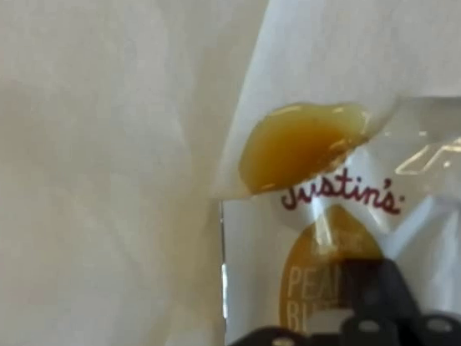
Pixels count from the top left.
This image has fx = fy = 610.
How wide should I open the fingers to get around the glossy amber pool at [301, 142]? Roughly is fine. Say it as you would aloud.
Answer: Twenty millimetres.
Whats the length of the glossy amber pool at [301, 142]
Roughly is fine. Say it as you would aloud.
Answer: Thirty-seven millimetres.
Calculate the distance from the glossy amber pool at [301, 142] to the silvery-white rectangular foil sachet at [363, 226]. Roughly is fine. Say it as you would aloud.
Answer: Twenty-seven millimetres.
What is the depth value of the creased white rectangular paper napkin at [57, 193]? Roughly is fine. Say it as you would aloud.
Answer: One hundred seventy-one millimetres.
